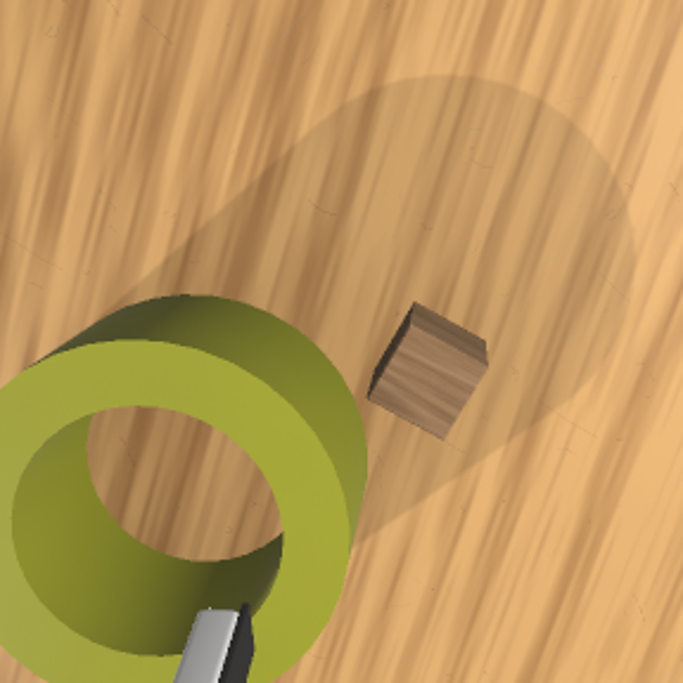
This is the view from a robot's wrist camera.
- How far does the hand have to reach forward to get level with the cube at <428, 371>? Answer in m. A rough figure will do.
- 0.11 meters
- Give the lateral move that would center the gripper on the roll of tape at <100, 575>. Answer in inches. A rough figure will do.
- left: 5 inches
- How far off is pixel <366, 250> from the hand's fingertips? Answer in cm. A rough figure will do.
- 15 centimeters
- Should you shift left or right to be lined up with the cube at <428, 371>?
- left
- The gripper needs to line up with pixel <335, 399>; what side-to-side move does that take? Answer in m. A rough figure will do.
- left: 0.04 meters
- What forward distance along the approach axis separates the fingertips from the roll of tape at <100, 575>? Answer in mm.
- 98 millimeters
